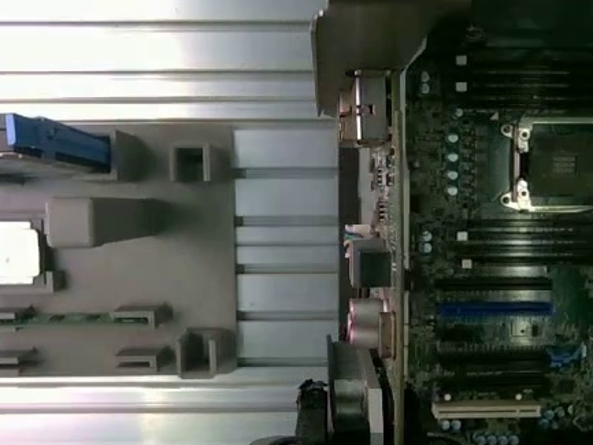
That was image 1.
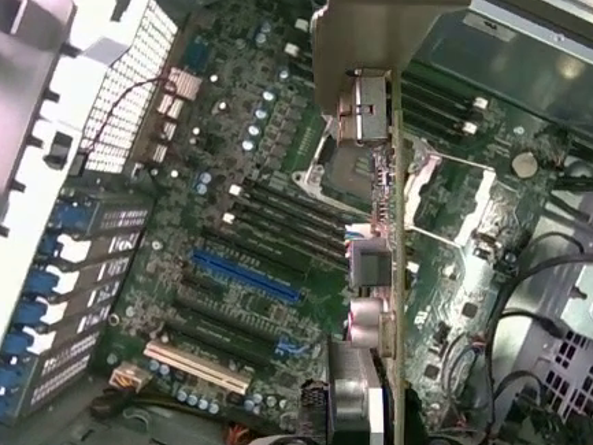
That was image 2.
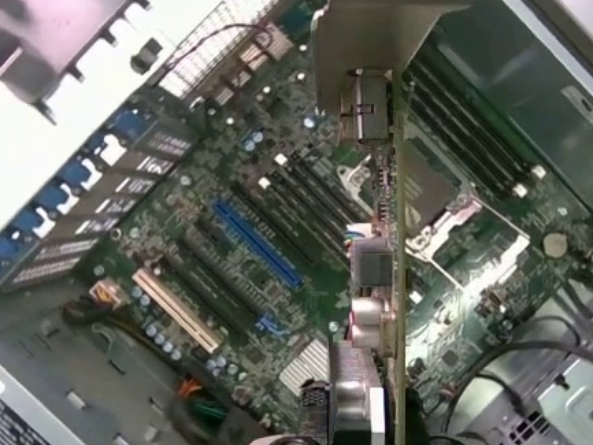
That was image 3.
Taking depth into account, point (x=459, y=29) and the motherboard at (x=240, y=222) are 21.2 centimeters apart.
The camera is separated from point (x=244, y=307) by 42.5 centimeters.
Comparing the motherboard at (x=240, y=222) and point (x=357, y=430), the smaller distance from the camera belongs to point (x=357, y=430).
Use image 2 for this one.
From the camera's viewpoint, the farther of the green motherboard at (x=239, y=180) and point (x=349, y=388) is the green motherboard at (x=239, y=180).
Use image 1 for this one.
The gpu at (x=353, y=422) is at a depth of 11.6 centimeters.
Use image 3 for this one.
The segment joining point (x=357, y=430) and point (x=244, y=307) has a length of 32.0 centimeters.
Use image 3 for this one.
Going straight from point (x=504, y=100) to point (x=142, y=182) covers 27.5 centimeters.
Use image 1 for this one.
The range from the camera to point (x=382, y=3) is 9.6 centimeters.
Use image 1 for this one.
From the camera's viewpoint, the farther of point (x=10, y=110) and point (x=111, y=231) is point (x=10, y=110).
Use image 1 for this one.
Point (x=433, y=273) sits 42.6 centimeters from the camera.
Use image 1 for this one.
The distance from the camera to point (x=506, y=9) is 32.3 centimeters.
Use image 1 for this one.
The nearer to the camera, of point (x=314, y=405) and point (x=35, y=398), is point (x=314, y=405).
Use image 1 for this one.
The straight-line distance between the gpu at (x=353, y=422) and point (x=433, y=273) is 32.5 centimeters.
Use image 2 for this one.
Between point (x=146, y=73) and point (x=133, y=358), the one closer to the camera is point (x=146, y=73).
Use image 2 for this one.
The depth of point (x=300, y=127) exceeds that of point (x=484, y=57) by 7.8 centimeters.
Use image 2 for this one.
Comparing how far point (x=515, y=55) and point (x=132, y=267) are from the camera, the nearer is point (x=515, y=55).
